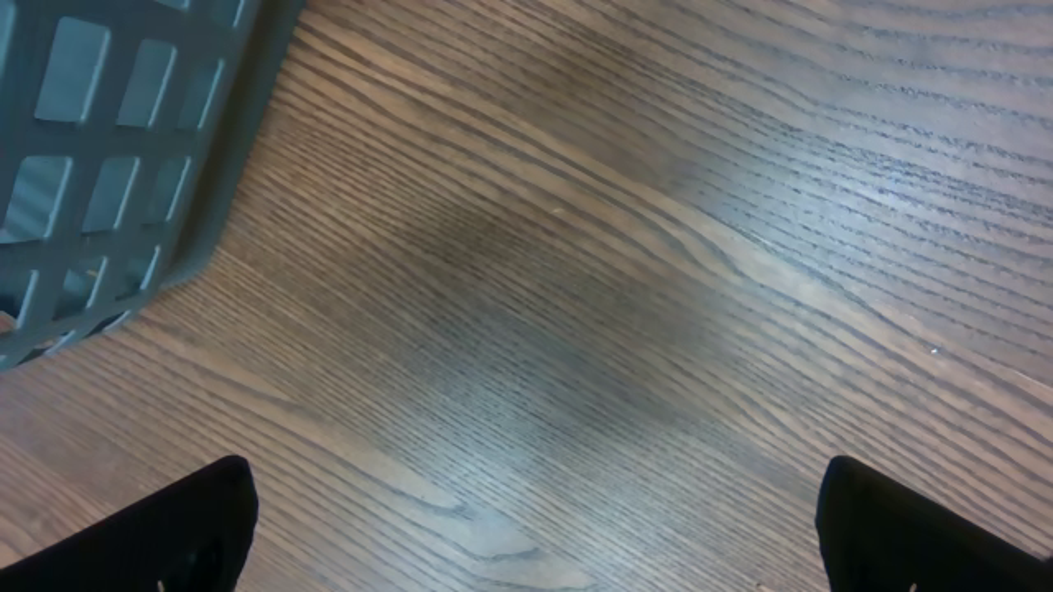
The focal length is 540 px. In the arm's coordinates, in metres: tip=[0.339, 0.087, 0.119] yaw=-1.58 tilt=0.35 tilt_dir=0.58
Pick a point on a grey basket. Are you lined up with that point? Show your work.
Grey basket: at (125, 71)
Going straight down, the gripper lands at: (589, 330)
Gap right in the picture ≈ -0.120 m
Gap up in the picture ≈ 0.085 m
Picture right, in the arm's axes = (cos(yaw), sin(yaw)) = (cos(-1.58), sin(-1.58)) = (-0.009, -1.000)
Picture up, in the arm's axes = (-sin(yaw), cos(yaw)) = (1.000, -0.009)
Move = gap right · picture right + gap up · picture up = -0.120 · (-0.009, -1.000) + 0.085 · (1.000, -0.009) = (0.086, 0.119) m
New position = tip + move = (0.339, 0.087) + (0.086, 0.119) = (0.425, 0.206) m
Length of the move = √(0.086² + 0.119²) = 0.147 m
Lined up (within 0.02 m)? 0.147 ≥ 0.02, so no
